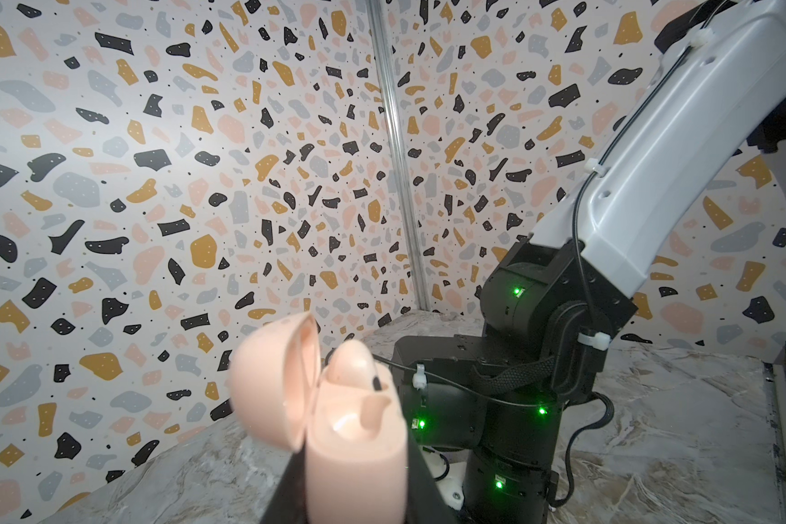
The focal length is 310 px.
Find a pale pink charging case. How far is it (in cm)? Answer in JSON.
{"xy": [292, 405], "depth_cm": 7.5}
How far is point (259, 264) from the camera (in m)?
0.720
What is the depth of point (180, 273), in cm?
61.6
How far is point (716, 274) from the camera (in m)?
0.548
